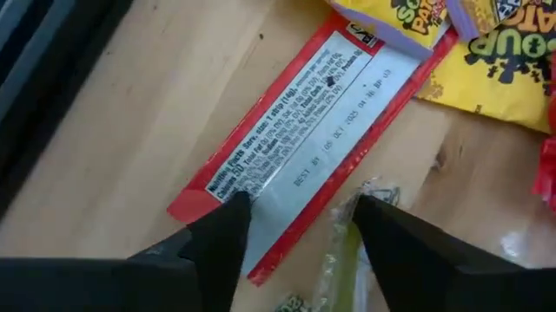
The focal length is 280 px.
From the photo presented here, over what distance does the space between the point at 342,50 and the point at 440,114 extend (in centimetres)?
4.5

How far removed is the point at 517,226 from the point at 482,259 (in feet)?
0.20

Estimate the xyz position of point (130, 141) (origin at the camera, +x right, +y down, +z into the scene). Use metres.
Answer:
(-0.058, -0.007, 0.108)

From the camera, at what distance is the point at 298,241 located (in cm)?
10.6

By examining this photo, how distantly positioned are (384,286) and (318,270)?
2.6 cm

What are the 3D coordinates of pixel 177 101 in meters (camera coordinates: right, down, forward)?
(-0.040, -0.022, 0.109)

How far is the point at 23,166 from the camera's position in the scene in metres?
0.11

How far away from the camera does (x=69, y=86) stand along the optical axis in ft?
0.36

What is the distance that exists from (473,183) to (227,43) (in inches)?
4.23

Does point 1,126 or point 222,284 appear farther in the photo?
point 1,126

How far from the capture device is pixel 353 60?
4.22 inches

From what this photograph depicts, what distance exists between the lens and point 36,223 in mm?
106

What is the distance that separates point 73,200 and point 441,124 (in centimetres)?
14.4

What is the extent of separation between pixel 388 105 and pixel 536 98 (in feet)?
0.18

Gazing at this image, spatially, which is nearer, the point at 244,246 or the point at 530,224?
the point at 244,246

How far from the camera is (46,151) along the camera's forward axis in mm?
107

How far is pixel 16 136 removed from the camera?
10.3 cm

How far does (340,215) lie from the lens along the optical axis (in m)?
0.11

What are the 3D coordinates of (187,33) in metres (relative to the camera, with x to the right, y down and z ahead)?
(-0.037, -0.050, 0.110)

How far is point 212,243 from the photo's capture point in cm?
6.8

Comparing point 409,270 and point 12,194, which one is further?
point 12,194
